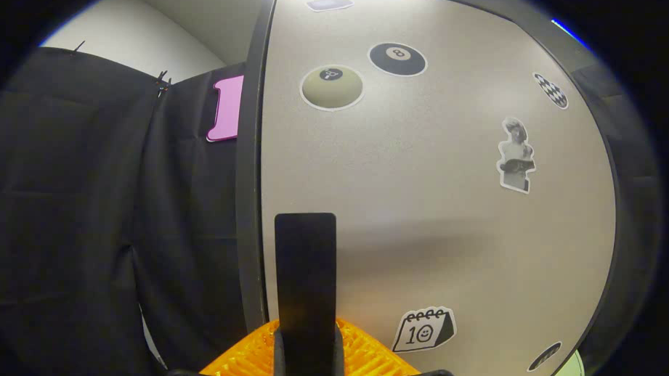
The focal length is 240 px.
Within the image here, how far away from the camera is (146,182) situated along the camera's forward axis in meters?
0.700

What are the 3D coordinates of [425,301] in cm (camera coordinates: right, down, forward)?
(6.0, 7.8, 12.2)

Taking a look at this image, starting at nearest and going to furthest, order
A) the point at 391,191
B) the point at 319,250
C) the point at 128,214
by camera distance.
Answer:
the point at 319,250
the point at 391,191
the point at 128,214

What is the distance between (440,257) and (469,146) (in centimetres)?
8.4

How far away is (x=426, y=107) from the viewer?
143 millimetres

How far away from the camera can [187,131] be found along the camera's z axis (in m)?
0.735

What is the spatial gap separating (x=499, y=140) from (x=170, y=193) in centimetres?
88.2

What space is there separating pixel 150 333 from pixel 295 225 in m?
1.025

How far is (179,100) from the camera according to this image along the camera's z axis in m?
0.801

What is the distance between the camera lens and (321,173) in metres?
0.142

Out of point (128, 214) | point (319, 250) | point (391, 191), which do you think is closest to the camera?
point (319, 250)

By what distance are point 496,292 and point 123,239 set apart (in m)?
1.056

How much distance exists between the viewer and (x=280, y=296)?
0.096 meters

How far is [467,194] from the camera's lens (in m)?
0.130

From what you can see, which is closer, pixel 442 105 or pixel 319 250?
pixel 319 250

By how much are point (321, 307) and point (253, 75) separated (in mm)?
192

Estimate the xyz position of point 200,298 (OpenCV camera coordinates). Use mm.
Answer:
(-437, 402, 587)

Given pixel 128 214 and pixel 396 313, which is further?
pixel 128 214

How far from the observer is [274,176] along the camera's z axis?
0.472 feet

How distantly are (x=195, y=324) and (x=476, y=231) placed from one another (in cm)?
87.9

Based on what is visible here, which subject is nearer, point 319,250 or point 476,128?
point 319,250

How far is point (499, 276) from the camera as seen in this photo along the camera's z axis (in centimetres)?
11.8

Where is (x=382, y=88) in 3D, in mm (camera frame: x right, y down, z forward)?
(35, -80, 149)
